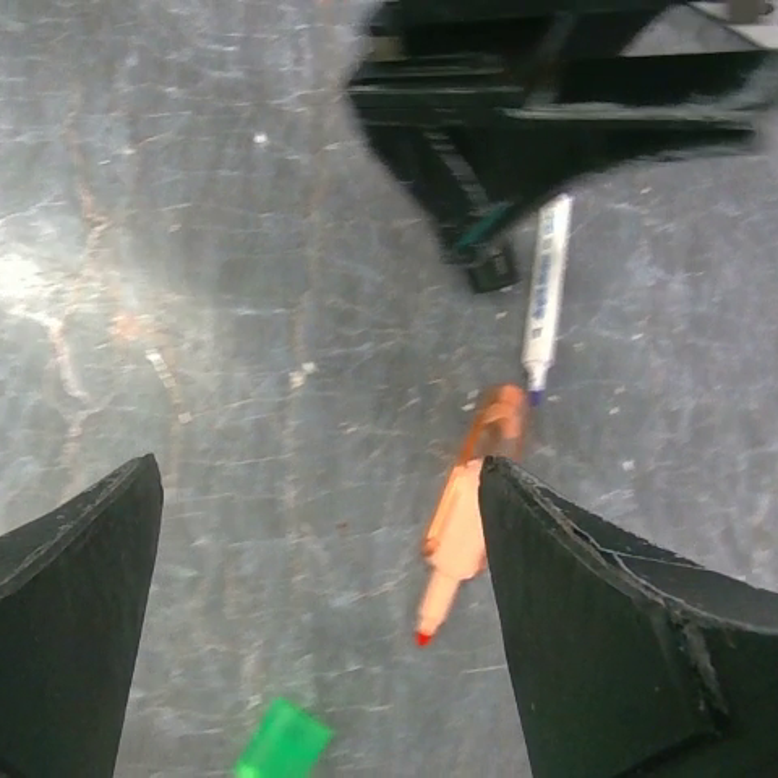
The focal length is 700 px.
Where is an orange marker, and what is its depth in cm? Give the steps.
Position in the image: (453, 547)
Edge pixels: (426, 644), (506, 384)
Size in pixels = sqrt((506 - 426)**2 + (644 - 384)**2) = 272 px
Actual size ~ 11.5 cm
Depth = focal length * actual size / size in pixels = 700 * 11.5 / 272 = 29.6 cm
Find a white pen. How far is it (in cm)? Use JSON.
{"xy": [551, 230], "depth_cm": 33.8}
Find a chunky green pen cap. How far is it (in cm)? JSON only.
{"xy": [289, 738], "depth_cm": 25.7}
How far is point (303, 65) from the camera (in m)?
0.325
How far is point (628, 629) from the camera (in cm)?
7.6
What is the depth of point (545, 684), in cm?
10.3
